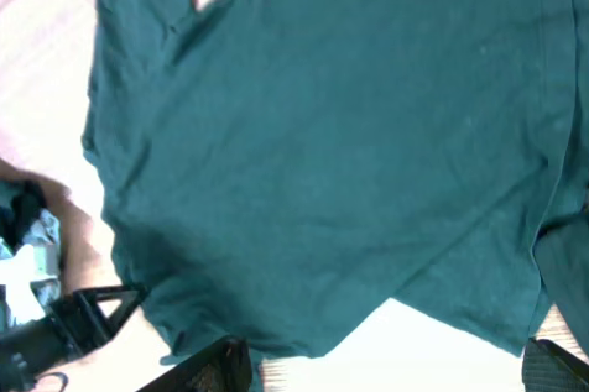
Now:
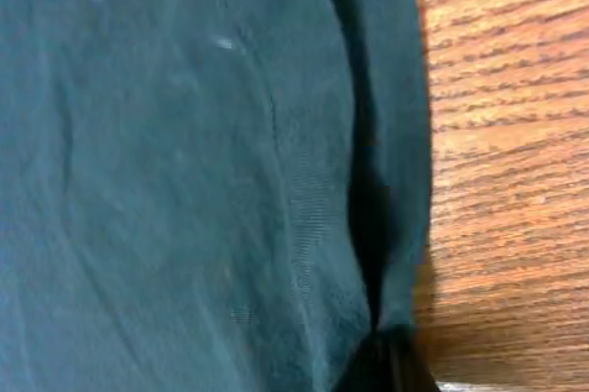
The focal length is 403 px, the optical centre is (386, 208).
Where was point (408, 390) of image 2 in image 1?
on the gripper
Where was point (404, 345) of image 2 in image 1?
on the gripper
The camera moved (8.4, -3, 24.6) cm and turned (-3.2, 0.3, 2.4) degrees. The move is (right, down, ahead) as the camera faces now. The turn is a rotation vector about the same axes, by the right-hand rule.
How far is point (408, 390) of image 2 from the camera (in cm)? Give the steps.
Match in image 1: it moves with the camera, so can't triangulate
Estimated depth: about 6.6 cm
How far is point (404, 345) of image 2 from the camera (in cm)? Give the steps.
Match in image 1: it moves with the camera, so can't triangulate
Estimated depth: about 8.5 cm
